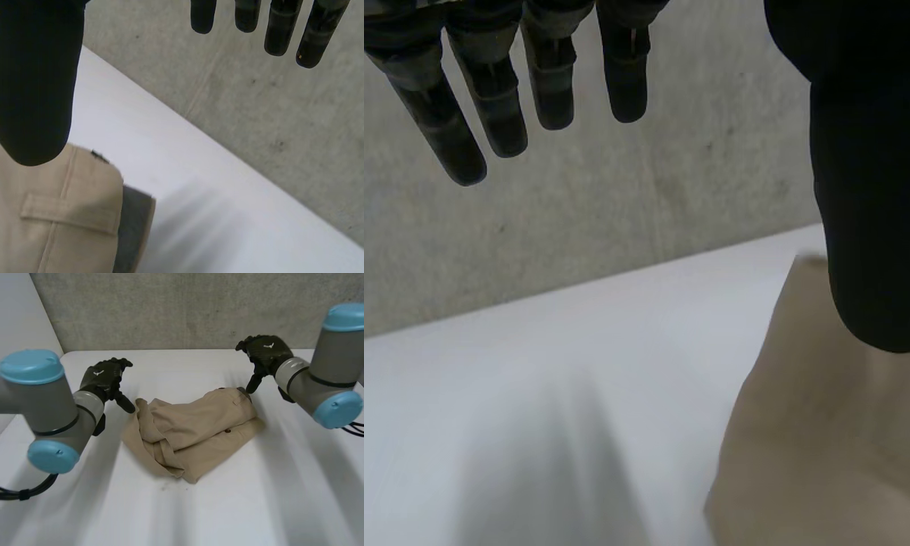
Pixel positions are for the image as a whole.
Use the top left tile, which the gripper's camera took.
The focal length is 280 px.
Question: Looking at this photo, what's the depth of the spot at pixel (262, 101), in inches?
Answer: About 21.5 in from the camera.

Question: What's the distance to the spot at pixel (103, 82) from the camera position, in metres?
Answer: 0.636 m from the camera.

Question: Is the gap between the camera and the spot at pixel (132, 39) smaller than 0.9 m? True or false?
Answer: true

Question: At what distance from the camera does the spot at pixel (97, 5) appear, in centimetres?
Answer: The camera is 72.3 cm from the spot at pixel (97, 5).

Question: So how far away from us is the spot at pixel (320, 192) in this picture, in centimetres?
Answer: The camera is 51.6 cm from the spot at pixel (320, 192).

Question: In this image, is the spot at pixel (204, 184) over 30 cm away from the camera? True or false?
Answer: true

